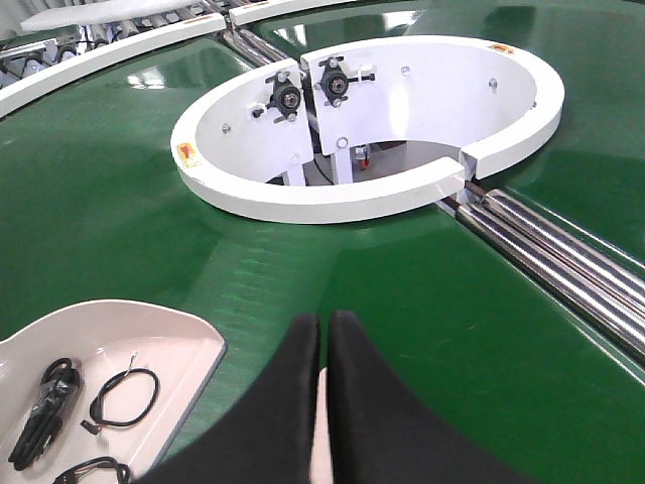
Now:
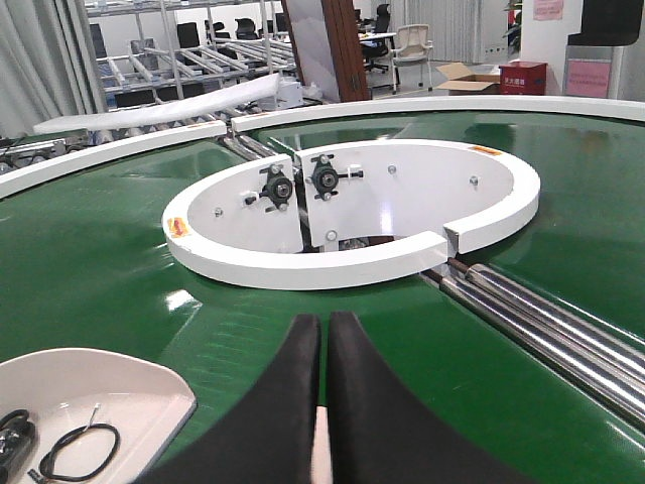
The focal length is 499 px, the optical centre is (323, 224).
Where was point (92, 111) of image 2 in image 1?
[79, 2]
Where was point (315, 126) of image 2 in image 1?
[321, 15]
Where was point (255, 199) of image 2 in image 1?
[263, 111]
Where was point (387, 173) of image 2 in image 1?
[400, 75]
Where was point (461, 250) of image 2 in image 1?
[478, 176]
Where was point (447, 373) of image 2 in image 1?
[463, 312]
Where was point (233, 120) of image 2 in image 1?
[231, 12]
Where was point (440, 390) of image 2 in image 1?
[456, 331]
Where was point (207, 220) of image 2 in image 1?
[215, 138]
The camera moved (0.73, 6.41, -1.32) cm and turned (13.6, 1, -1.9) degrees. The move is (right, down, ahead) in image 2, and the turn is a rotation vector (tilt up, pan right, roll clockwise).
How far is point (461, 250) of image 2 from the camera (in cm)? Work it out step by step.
In image 1: (478, 176)
Lens distortion: small
Without the rotation = (478, 176) rotated by (-13.6, -1, 1.9) degrees = (469, 300)
Parallax in y = 300 - 250 = 50 px
Pixels from centre = 300 - 224 = 76 px
Depth = (focal length * move down - pixels from centre * move ahead) / parallax = (499 * 6.41 - 76 * (-1.32)) / 50 = (3198.59 - (-100.32)) / 50 = 3298.91 / 50 = 66.0 cm
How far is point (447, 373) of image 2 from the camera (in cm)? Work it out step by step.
In image 1: (463, 312)
Lens distortion: small
Without the rotation = (463, 312) rotated by (-13.6, -1, 1.9) degrees = (459, 446)
Parallax in y = 446 - 373 = 73 px
Pixels from centre = 446 - 224 = 222 px
Depth = (focal length * move down - pixels from centre * move ahead) / parallax = (499 * 6.41 - 222 * (-1.32)) / 73 = (3198.59 - (-293.04)) / 73 = 3491.63 / 73 = 47.8 cm
